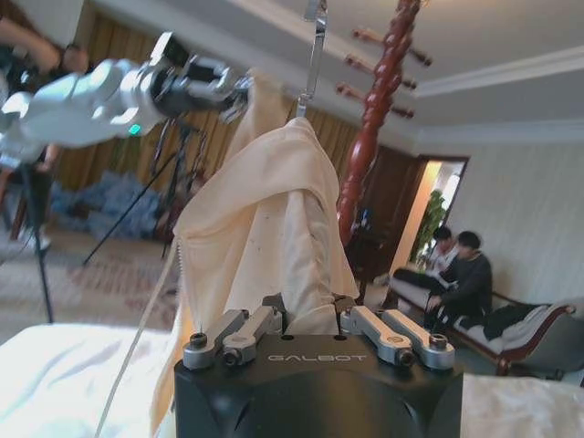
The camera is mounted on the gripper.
> Based on this photo, what's the distance between the coat stand at (374, 119) and the spot at (430, 220)? I need it in m. Digits only.
5.34
> Based on this photo, what's the distance between the spot at (369, 131) and the spot at (578, 305)? I need it in m. Digits only.
2.45
> Based on this photo, what's the distance between the spot at (578, 171) and the spot at (255, 52)? I need it in m. Digits only.
3.71
> Based on this photo, what's the distance between the spot at (417, 149) and the spot at (521, 291)? I need it in m. Digits only.
2.71
> Find the distance between the spot at (578, 171) and the camera. I need it in m. Digits only.
3.35
> Is the spot at (578, 305) farther from the camera than the coat stand at (374, 119), or is it the other way around?
spot at (578, 305)
